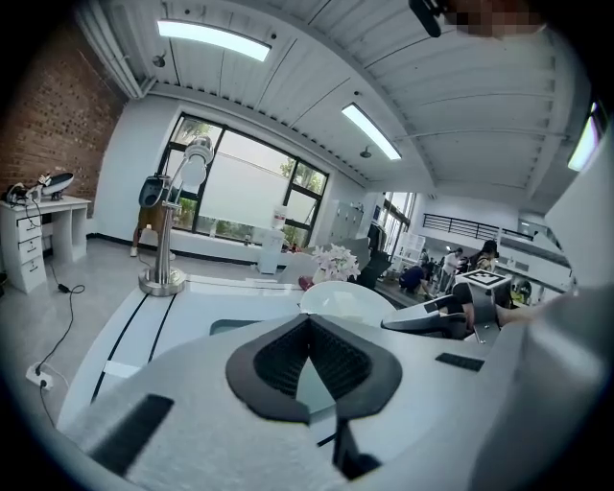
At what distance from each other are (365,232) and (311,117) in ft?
10.552

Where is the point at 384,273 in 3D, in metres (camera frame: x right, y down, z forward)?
(2.045, 0.808, 3.499)

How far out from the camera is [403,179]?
2.972 m

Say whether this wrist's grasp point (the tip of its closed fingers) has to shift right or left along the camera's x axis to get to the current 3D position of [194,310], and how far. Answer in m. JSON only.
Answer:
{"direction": "left", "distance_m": 0.305}

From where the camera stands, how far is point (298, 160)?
3.083 meters

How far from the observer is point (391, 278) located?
3.609 m

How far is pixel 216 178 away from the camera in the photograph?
237.4cm

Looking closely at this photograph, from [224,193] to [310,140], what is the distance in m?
2.088

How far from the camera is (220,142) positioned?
7.239 feet

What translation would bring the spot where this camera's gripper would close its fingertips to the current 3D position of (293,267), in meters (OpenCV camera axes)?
(-0.127, 0.160, 1.164)

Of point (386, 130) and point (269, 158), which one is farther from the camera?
point (269, 158)

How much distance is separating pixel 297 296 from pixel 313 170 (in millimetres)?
3459

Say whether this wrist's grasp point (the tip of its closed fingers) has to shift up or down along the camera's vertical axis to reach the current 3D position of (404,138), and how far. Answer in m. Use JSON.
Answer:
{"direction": "up", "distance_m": 1.696}

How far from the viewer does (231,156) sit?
2.412 m

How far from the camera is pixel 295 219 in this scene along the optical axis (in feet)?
11.487

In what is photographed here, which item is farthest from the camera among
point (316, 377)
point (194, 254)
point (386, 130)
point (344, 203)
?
point (344, 203)

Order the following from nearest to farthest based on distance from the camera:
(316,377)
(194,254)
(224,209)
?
1. (316,377)
2. (194,254)
3. (224,209)

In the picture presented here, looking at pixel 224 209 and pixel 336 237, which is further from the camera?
pixel 336 237

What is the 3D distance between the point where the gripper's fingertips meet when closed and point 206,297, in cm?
42.9

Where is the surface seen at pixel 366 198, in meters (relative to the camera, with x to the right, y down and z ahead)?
(1.826, -1.366, 4.079)

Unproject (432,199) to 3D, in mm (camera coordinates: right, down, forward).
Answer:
(6183, -2132, 5652)

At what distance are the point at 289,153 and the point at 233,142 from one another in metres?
1.214

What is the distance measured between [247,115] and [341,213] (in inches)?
107.64

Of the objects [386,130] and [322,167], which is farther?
[322,167]

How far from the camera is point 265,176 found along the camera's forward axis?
2859 mm

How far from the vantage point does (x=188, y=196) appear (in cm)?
216.4

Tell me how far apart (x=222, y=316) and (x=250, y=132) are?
3284 mm
